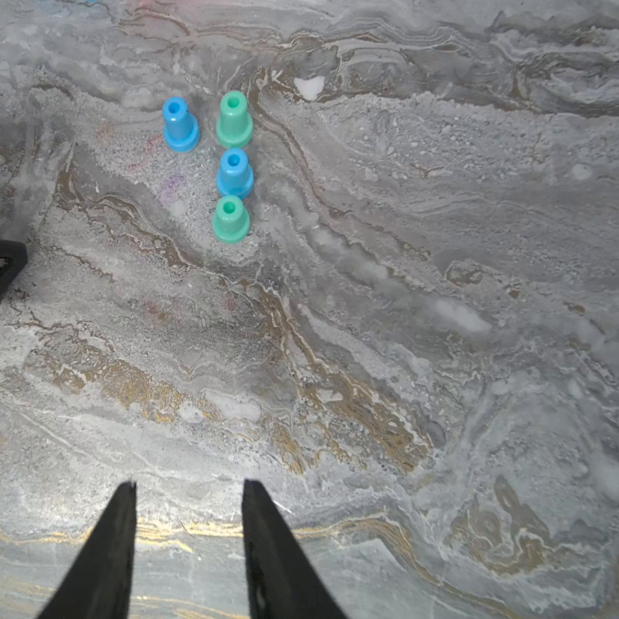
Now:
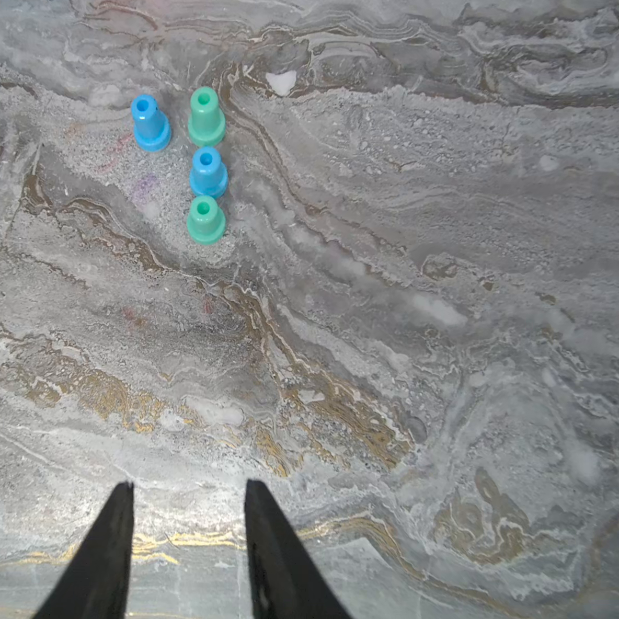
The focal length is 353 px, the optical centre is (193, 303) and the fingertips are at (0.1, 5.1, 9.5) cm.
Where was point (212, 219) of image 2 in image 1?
[237, 219]
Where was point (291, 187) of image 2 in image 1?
[316, 190]
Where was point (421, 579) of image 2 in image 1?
[436, 584]
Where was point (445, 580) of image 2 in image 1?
[460, 587]
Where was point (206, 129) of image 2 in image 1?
[234, 131]
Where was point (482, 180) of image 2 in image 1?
[511, 188]
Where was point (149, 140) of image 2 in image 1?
[178, 141]
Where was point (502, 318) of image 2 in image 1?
[527, 327]
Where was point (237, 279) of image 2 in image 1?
[259, 278]
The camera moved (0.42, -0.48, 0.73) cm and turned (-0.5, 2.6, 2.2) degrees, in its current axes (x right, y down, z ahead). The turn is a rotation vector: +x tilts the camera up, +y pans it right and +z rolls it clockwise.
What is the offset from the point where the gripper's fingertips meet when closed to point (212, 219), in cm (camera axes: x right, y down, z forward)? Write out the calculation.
Match in image 1: (237, 219)
Lens distortion: small
Without the rotation = (237, 219) rotated by (0.5, -2.6, -2.2) degrees = (218, 215)
Disparity in x = 218 - 212 = 6 px, too small to triangulate
Depth by eye ≈ 21.4 cm
Right of the camera ≈ 1.2 cm
Down from the camera ≈ -4.7 cm
Offset = (right, down, depth) - fingertips = (1.2, -4.7, 21.4) - (0.1, 5.1, 9.5) = (1.1, -9.8, 11.9) cm
Between the fingers? no
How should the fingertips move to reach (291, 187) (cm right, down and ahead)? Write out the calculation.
Match in image 1: (316, 190)
Lens distortion: small
Without the rotation = (316, 190) rotated by (0.5, -2.6, -2.2) degrees = (294, 184)
Disparity in x = 294 - 291 = 3 px, too small to triangulate
Depth by eye ≈ 24.3 cm
Right of the camera ≈ 6.8 cm
Down from the camera ≈ -7.4 cm
Offset = (right, down, depth) - fingertips = (6.8, -7.4, 24.3) - (0.1, 5.1, 9.5) = (6.7, -12.5, 14.8) cm
Between the fingers? no
